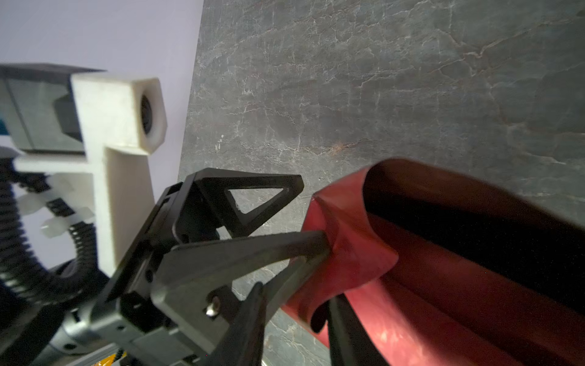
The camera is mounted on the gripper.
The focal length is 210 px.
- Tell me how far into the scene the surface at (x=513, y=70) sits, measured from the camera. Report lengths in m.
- 0.169 metres
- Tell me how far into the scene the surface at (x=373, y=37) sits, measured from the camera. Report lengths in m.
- 0.238 metres
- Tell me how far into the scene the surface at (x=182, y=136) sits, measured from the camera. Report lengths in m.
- 0.524 metres
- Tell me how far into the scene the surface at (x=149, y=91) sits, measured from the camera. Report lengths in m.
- 0.094 metres
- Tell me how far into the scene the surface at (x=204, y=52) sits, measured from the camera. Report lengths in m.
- 0.457 metres
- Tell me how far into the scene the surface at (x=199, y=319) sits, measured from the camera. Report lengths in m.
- 0.092 metres
